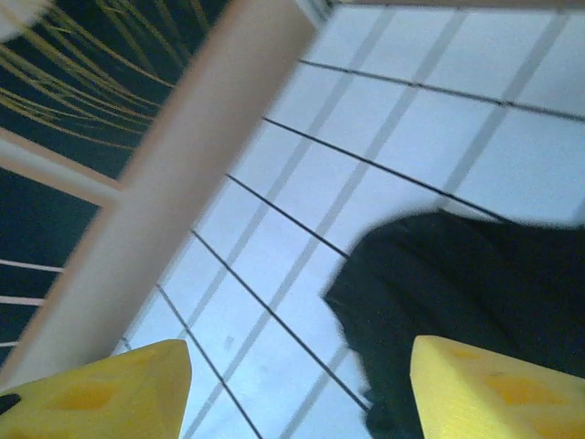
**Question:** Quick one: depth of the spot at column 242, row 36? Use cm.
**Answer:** 52.2 centimetres.

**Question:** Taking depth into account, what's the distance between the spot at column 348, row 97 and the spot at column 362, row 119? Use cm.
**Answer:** 4.5 centimetres.

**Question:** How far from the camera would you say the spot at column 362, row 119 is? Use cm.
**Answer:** 42.5 centimetres.

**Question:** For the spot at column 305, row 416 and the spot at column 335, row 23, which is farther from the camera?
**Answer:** The spot at column 335, row 23.

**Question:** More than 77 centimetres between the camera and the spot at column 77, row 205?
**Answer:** No.

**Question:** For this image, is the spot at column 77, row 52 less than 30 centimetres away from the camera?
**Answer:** No.

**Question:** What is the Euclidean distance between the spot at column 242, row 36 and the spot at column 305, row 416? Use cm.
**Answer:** 49.8 centimetres.

